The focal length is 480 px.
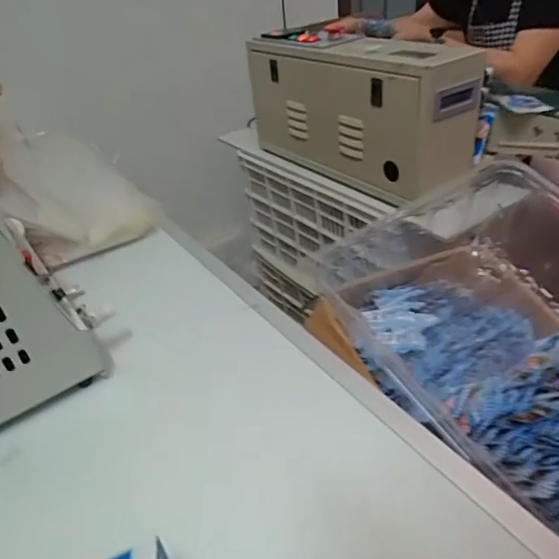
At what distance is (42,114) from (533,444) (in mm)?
1406

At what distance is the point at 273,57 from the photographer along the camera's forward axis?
3.428ft

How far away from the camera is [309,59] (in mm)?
939

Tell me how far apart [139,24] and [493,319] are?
88.9 centimetres

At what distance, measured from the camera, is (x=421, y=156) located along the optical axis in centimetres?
84.0

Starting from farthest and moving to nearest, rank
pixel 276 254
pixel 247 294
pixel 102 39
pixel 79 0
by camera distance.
pixel 276 254
pixel 102 39
pixel 79 0
pixel 247 294

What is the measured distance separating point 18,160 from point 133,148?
17.14 inches

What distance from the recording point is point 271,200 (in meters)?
1.268

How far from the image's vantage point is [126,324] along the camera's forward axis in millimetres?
617

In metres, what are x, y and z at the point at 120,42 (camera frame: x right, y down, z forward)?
(-0.356, -0.530, 1.079)

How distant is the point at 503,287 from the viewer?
0.697 m

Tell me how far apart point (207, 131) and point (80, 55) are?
378mm

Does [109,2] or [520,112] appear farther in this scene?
[109,2]

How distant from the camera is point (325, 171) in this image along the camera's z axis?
101.7 centimetres

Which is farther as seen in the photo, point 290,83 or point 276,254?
point 276,254

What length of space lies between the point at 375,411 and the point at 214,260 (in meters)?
0.350

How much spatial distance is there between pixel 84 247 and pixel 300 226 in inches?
22.25

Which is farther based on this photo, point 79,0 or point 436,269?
point 79,0

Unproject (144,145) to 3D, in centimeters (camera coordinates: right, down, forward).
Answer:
(-41.9, -41.5, 149.4)

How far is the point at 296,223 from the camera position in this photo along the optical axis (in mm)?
1200

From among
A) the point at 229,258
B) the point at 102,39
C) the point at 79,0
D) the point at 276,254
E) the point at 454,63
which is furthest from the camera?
the point at 229,258

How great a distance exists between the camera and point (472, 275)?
706 millimetres

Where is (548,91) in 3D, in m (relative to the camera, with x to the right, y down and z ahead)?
(0.662, -0.463, 1.184)
